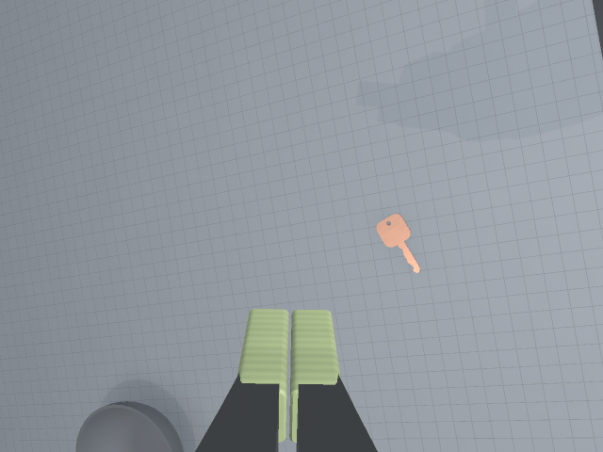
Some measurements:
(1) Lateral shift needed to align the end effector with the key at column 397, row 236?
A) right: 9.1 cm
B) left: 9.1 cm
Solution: A
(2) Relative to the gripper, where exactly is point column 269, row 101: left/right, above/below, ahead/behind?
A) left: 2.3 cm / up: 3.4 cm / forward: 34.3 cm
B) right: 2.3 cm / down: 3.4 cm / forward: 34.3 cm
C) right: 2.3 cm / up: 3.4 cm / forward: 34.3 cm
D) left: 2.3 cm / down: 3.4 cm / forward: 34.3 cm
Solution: A
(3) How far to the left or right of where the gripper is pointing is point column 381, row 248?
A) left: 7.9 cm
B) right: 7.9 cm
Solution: B
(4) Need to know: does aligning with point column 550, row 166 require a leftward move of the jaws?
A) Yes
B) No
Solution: B
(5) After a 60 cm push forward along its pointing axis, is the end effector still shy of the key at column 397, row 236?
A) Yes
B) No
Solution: B
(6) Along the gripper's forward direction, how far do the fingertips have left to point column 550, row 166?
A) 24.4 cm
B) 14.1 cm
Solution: A
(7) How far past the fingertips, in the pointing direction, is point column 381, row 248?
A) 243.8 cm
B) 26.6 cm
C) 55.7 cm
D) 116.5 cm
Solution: B
